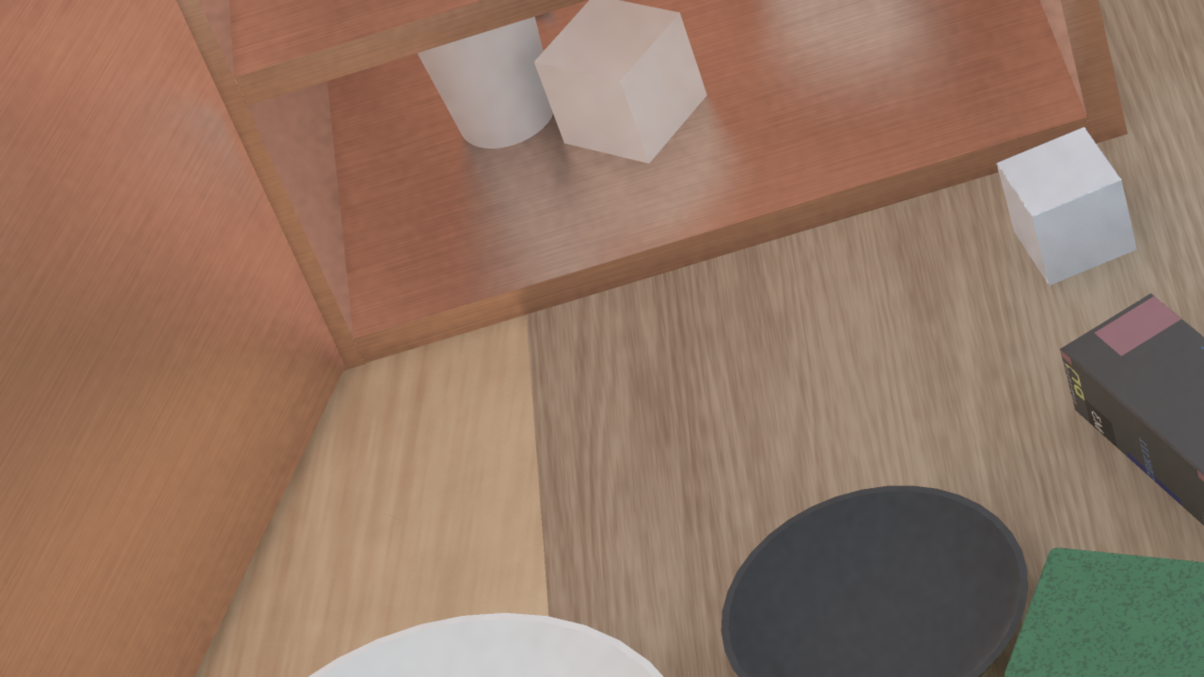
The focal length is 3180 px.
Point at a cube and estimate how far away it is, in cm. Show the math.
Pixel: (621, 78)
Edge pixels: (565, 143), (676, 12)
Size in the image = √((676 - 565)² + (143 - 12)²) = 172 px
Actual size ≈ 8.3 cm
Distance = focal length · actual size / size in the image = 3180 · 8.3 / 172 = 153.5 cm
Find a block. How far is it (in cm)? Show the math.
Pixel: (1067, 206)
Edge pixels: (1042, 144), (1093, 266)
Size in the image = √((1093 - 1042)² + (266 - 144)²) = 132 px
Actual size ≈ 5.6 cm
Distance = focal length · actual size / size in the image = 3180 · 5.6 / 132 = 134.9 cm
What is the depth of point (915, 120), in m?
1.43
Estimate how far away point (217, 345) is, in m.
1.33
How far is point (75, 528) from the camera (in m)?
1.24
